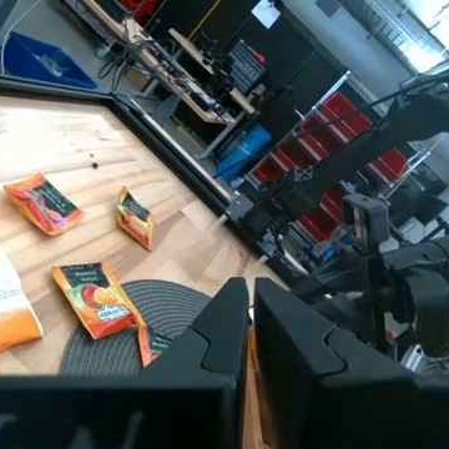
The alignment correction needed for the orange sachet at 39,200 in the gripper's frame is 19cm to the left and 6cm down.
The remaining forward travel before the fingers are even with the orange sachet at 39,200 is 29cm.
